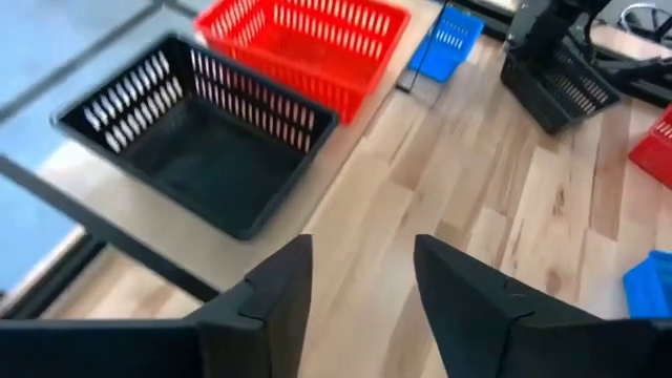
For a straight-on approach to the blue basket @ (647, 279), shift the end effector 33.7 cm to the right and 16.7 cm down.
Depth-wise, along the approach, the blue basket @ (647, 279) lies in front of the fingers by 22.7 cm.
For a straight-on approach to the red basket @ (318, 42), shift the end effector 3.2 cm to the left and 8.1 cm up.
